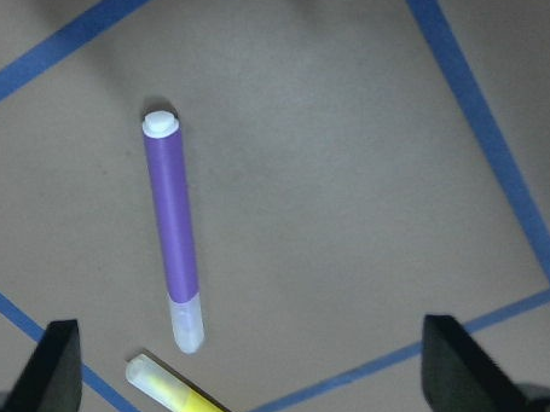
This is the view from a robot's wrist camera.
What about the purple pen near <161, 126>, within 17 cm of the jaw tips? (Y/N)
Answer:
Y
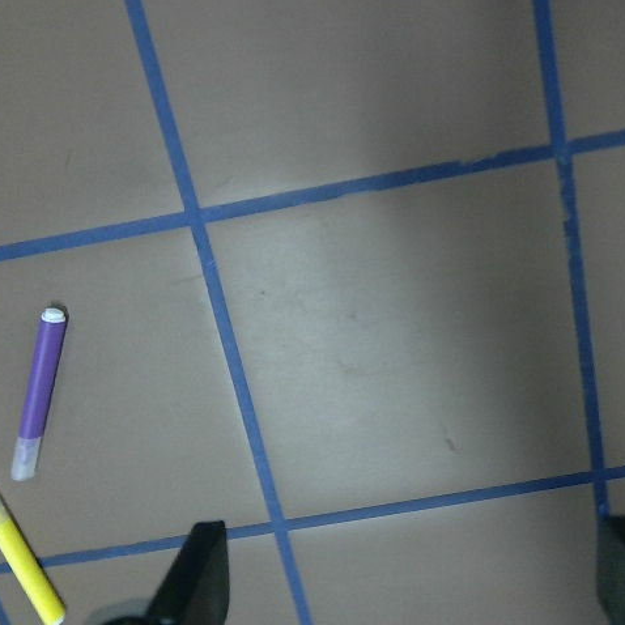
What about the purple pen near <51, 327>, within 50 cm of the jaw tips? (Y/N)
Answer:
Y
